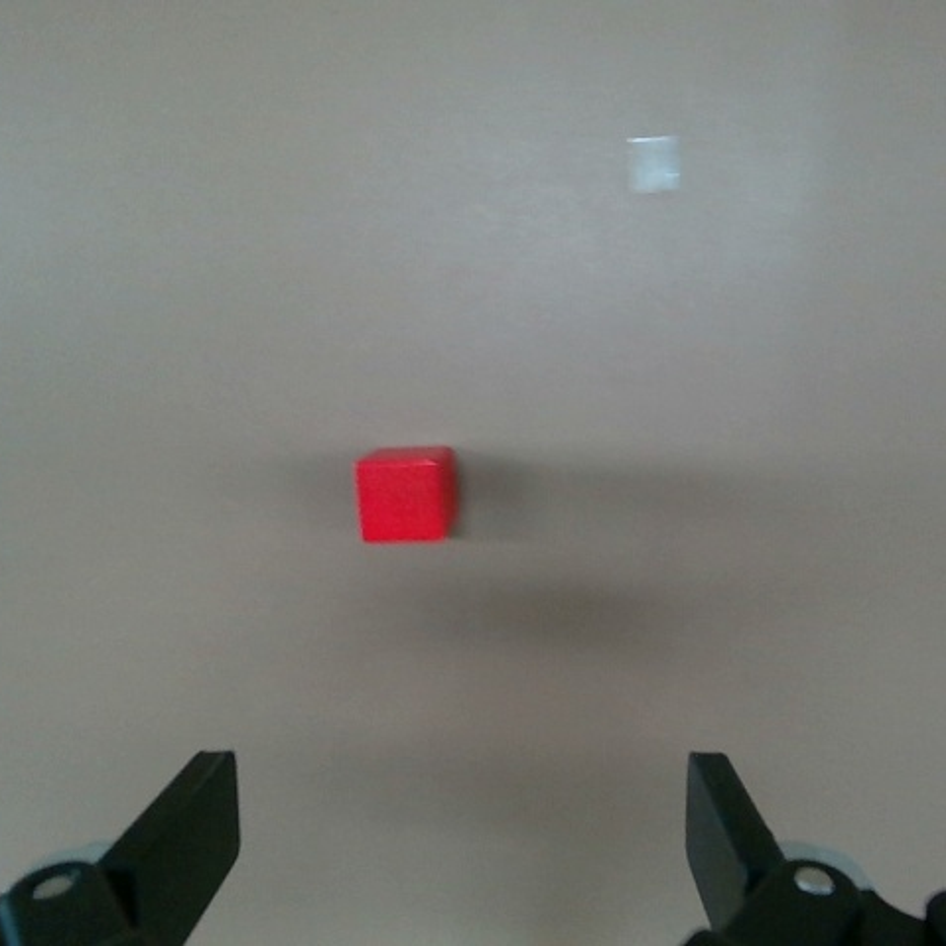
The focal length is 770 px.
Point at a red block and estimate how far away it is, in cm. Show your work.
Pixel: (408, 483)
Endpoints: (357, 494), (456, 494)
Span in pixels = 456 - 357 = 99 px
Actual span ≈ 5.8 cm
Depth = focal length * actual span / span in pixels = 770 * 5.8 / 99 = 45.1 cm
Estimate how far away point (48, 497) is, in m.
0.51
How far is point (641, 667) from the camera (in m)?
0.50
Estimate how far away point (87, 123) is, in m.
0.46
